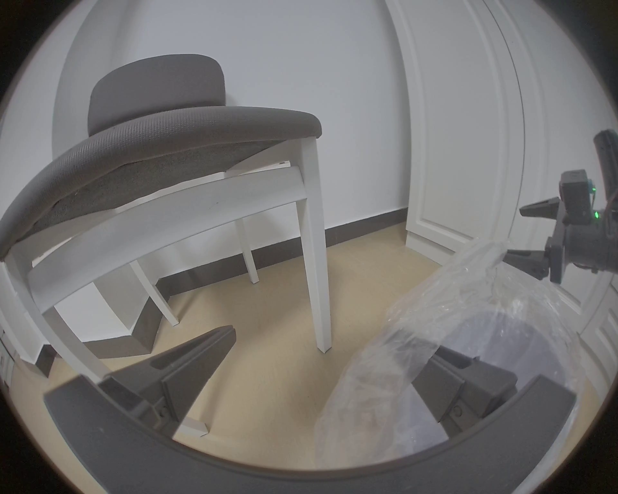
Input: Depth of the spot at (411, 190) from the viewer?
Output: 23.4 inches
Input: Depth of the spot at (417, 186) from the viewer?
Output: 21.9 inches
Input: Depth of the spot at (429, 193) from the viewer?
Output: 20.4 inches
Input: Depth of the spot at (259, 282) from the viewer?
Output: 24.4 inches
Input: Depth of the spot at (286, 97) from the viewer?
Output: 18.5 inches
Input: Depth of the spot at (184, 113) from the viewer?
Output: 3.0 inches
